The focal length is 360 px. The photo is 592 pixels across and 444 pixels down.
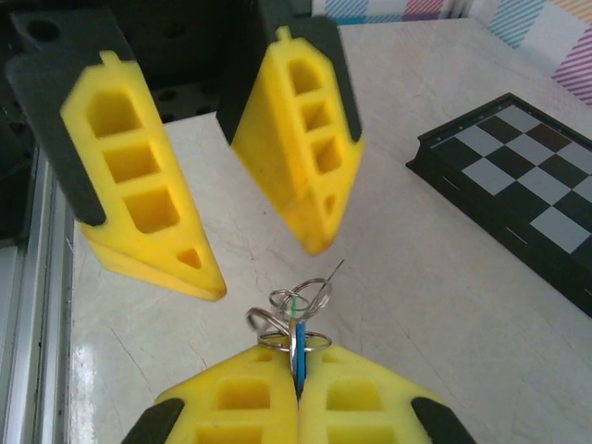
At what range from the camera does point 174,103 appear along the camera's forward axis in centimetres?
13.7

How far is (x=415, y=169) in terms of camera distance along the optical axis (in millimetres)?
414

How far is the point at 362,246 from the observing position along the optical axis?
34.7 centimetres

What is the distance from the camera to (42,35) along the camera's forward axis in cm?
8.2

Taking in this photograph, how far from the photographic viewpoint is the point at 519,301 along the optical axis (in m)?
0.325

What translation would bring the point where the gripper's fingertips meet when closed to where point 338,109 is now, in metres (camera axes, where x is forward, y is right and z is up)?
(0.018, 0.013, 0.070)

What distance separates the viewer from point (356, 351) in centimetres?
28.5

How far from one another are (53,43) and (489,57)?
0.701 m

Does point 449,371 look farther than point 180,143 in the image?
No

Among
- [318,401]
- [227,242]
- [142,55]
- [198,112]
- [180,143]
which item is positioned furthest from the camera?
[180,143]

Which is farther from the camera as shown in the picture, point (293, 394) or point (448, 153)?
point (448, 153)

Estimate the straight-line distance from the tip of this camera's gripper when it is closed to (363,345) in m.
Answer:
0.213

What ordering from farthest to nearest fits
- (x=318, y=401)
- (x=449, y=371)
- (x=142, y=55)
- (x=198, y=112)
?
(x=449, y=371)
(x=198, y=112)
(x=142, y=55)
(x=318, y=401)

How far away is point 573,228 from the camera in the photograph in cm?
33.0

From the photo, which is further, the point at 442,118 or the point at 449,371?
the point at 442,118

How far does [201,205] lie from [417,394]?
0.321m

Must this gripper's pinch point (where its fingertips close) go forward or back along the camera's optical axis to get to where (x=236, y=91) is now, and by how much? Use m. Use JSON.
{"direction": "forward", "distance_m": 0.038}

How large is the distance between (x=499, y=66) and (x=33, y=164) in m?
0.678

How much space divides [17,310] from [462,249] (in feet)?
1.286

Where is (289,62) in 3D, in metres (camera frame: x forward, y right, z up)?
(0.105, -0.001, 0.046)

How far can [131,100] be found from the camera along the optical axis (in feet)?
0.277

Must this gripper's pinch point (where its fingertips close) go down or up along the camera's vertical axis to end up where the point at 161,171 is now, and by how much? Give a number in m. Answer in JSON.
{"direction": "up", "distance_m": 0.047}

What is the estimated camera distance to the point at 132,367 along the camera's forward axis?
263 millimetres

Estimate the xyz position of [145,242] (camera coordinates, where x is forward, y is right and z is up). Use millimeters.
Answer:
(85, -34, -5)

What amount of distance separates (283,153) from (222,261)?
0.224 m

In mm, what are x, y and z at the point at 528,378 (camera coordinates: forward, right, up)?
(283, 186, -122)

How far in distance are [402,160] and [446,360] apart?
0.232m
